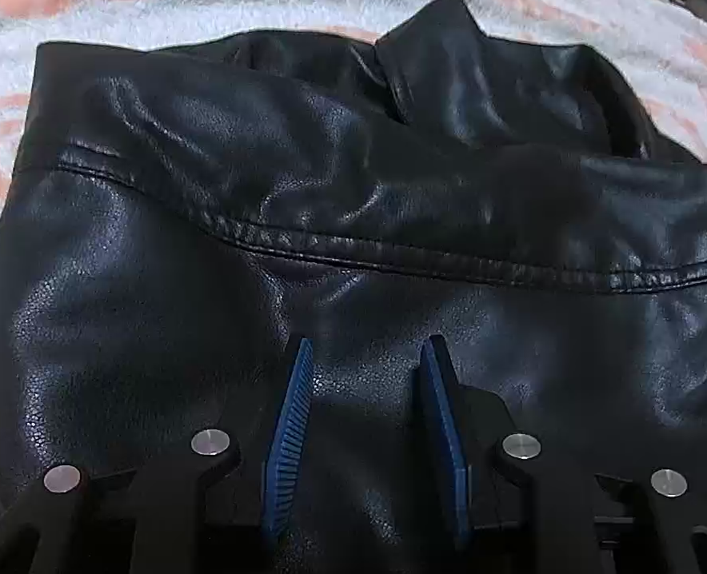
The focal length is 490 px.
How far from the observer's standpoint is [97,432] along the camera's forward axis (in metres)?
0.095

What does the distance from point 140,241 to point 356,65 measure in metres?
0.131

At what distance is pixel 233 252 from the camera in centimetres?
12.8

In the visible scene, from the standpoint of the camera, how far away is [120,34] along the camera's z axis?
185mm

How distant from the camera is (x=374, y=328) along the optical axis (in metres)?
0.130

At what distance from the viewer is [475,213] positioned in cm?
14.4

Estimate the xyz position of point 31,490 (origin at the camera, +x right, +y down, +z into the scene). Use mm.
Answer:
(-54, 36, 65)

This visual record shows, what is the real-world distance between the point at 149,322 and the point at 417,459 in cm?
7.2

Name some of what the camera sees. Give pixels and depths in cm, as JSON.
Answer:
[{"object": "black leather jacket", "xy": [443, 221], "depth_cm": 14.1}]

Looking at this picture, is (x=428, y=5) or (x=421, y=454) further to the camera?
(x=428, y=5)

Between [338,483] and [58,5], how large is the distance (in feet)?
0.777

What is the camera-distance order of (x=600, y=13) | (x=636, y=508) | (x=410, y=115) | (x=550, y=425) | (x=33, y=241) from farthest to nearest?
(x=600, y=13), (x=410, y=115), (x=550, y=425), (x=33, y=241), (x=636, y=508)

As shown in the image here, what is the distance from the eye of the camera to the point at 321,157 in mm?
138

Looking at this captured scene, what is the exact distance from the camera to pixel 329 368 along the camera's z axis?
0.122 meters

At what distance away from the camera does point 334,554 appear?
100 millimetres

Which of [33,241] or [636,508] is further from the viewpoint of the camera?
[33,241]

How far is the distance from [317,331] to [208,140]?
60 millimetres

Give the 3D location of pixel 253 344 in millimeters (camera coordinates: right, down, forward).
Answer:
(-25, 14, 120)
